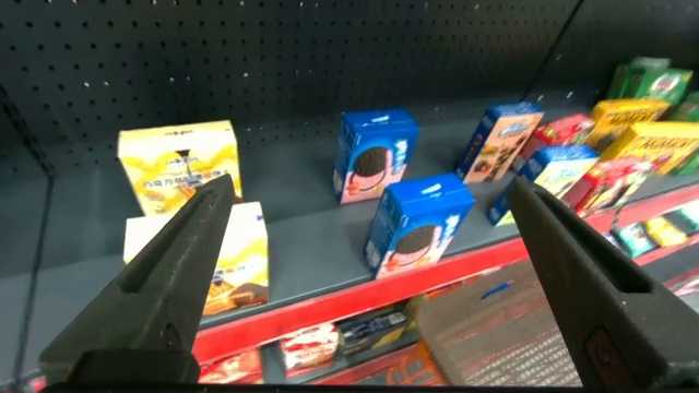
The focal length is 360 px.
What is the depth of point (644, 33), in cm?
85.3
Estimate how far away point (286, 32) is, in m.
0.535
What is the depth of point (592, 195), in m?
0.589
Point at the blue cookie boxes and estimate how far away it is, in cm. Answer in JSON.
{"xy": [416, 223], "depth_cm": 41.6}
